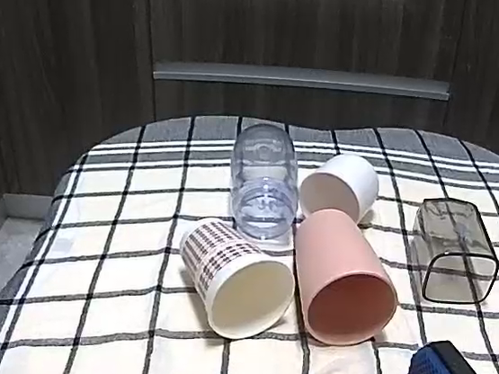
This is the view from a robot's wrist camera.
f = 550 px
Query: If a reach ended at the white cup @ (x=338, y=187) instead of the smoky square cup @ (x=453, y=250), which way must the arm go to fix it, right or left?
1. left
2. right
Result: 2
Query: Using clock directions with 12 straight ahead, is the white cup @ (x=338, y=187) nearer 9 o'clock or 3 o'clock for someone in front of the camera facing it?
1. 3 o'clock
2. 9 o'clock
Result: 2
Query: When a scanner sweeps this picture from top to bottom, does it reach the pink cup @ (x=341, y=277) earlier than the white cup @ (x=338, y=187)?
1. no
2. yes
Result: 1
Query: A cursor meant for the smoky square cup @ (x=453, y=250) was placed on the pink cup @ (x=341, y=277) by mistake. Which direction, as seen in this photo, corrects it: right or left?
1. left
2. right
Result: 2
Query: Of two statements, 'the pink cup @ (x=341, y=277) is left of the centre' and 'the pink cup @ (x=341, y=277) is right of the centre', which is false, the second or the first?
1. the second
2. the first
Result: 2
